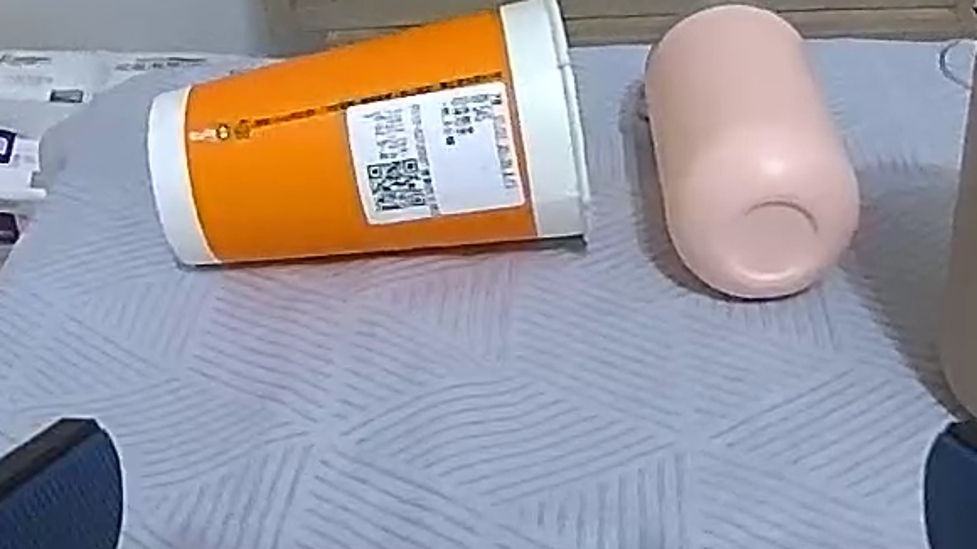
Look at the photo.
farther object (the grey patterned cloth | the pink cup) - the pink cup
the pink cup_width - 5.7 centimetres
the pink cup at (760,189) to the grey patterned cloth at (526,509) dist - 11.9 centimetres
